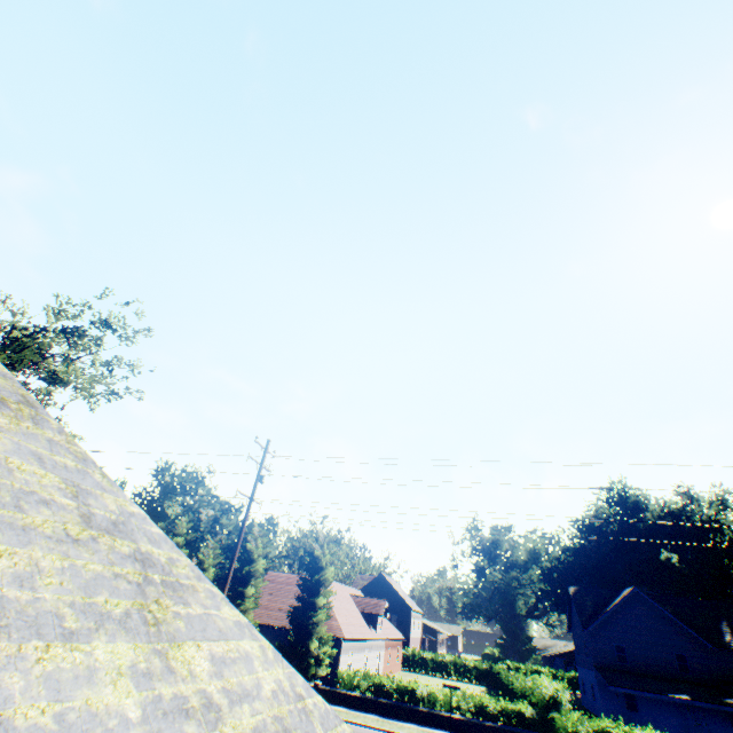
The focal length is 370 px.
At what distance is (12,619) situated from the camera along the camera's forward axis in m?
2.11

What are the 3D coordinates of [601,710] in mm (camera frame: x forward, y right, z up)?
(34188, 21955, -32104)

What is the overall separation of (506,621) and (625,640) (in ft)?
163

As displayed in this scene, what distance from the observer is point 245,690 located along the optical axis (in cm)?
330

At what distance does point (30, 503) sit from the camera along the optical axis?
292cm

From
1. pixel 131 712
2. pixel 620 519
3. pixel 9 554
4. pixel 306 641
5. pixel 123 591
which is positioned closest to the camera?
pixel 131 712

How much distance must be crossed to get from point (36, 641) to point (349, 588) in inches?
1959

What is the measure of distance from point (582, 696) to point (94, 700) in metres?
58.9

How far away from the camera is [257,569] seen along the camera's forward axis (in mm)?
31328

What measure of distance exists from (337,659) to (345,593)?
12122 mm

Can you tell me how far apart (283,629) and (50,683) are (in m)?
35.2

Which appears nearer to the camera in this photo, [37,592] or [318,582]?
[37,592]

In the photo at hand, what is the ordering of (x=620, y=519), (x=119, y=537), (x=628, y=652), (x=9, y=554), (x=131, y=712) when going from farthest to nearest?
(x=620, y=519) > (x=628, y=652) > (x=119, y=537) > (x=9, y=554) > (x=131, y=712)

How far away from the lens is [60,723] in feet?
6.25

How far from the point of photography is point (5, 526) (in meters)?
2.56

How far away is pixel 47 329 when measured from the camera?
21797mm

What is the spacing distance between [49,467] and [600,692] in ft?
165

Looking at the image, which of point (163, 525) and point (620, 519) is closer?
point (163, 525)

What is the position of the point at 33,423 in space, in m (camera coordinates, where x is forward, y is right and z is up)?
(3.82, -3.47, -0.59)

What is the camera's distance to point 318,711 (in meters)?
4.02

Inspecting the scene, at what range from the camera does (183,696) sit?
8.80 ft

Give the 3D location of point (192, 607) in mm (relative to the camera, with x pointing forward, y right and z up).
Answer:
(3607, -1708, -2373)
